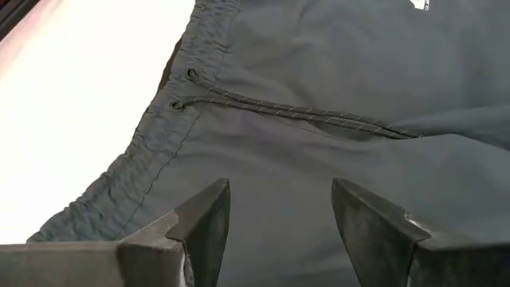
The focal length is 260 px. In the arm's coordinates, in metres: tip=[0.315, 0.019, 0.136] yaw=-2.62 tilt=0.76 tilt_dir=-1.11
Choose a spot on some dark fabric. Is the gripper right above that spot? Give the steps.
Dark fabric: at (397, 64)
Going straight down, the gripper lands at: (261, 225)
Error right in the image ≈ 0.157 m
Error up in the image ≈ 0.175 m
Image right, in the arm's axes = (cos(yaw), sin(yaw)) = (cos(-2.62), sin(-2.62)) = (-0.867, -0.498)
Image up, in the arm's axes = (-sin(yaw), cos(yaw)) = (0.498, -0.867)
Move = error right × image right + error up × image up = 0.157 × (-0.867, -0.498) + 0.175 × (0.498, -0.867) = (-0.049, -0.230) m
Target = tip + move = (0.315, 0.019) + (-0.049, -0.230) = (0.266, -0.211) m
Length of the move = √((-0.049)² + (-0.230)²) = 0.235 m
Lined up (within 0.02 m)? 0.235 ≥ 0.02, so no
